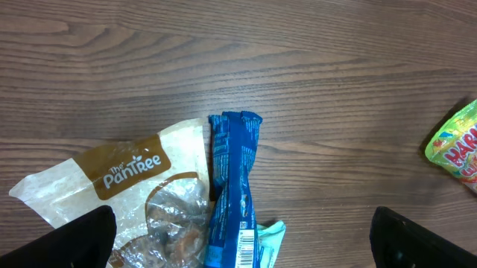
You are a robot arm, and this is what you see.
* **jaw tip to the candy bag at (451, 149) distance:** 37.7 centimeters
* **axial distance tip to the blue packet at (232, 248):** 7.5 centimeters
* **pre-approach end effector alignment for the blue packet at (232, 248):** left 0.5 centimeters and down 11.0 centimeters
